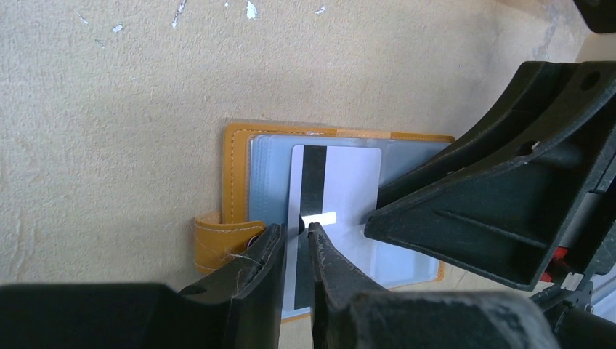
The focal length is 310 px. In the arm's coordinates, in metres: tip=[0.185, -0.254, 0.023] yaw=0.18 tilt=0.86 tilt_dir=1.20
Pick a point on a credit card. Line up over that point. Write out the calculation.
Credit card: pixel (341, 182)
Spot straight below the gripper: (292, 228)
Offset right in the picture ≈ 0.028 m
Offset up in the picture ≈ 0.020 m
Picture right, in the arm's axes = (cos(yaw), sin(yaw)) = (cos(0.18), sin(0.18)) = (0.984, 0.179)
Picture up, in the arm's axes = (-sin(yaw), cos(yaw)) = (-0.179, 0.984)
Move = offset right × picture right + offset up × picture up = 0.028 × (0.984, 0.179) + 0.020 × (-0.179, 0.984) = (0.024, 0.025) m
Target = tip + move = (0.185, -0.254) + (0.024, 0.025) = (0.209, -0.229) m
Length of the move = √(0.024² + 0.025²) = 0.035 m
Already lined up (within 0.02 m)? 0.035 ≥ 0.02, so no
